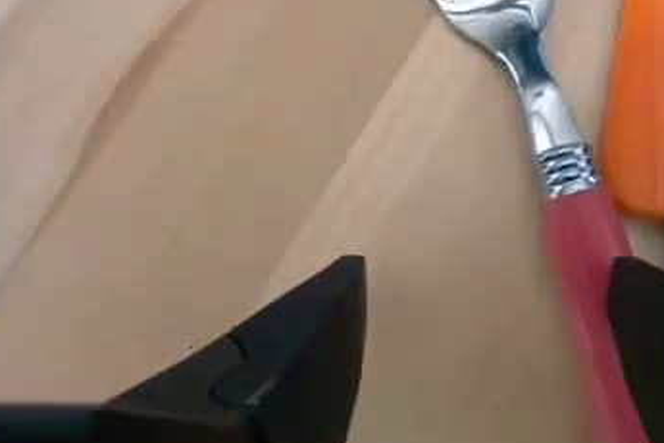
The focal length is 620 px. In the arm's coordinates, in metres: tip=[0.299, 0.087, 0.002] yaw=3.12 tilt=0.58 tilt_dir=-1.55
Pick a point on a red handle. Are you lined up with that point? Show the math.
Red handle: pixel (586, 230)
Going straight down, the gripper lands at: (466, 291)
Error right in the image ~ 0.024 m
Error up in the image ~ 0.012 m
Image right, in the arm's axes = (cos(yaw), sin(yaw)) = (cos(3.12), sin(3.12)) = (-1.000, 0.022)
Image up, in the arm's axes = (-sin(yaw), cos(yaw)) = (-0.022, -1.000)
Move = error right * image right + error up * image up = 0.024 * (-1.000, 0.022) + 0.012 * (-0.022, -1.000) = (-0.024, -0.011) m
Goal = tip + move = (0.299, 0.087) + (-0.024, -0.011) = (0.275, 0.076) m
Length of the move = sqrt((-0.024)**2 + (-0.011)**2) = 0.026 m
Lined up (within 0.02 m)? 0.026 >= 0.02, so no
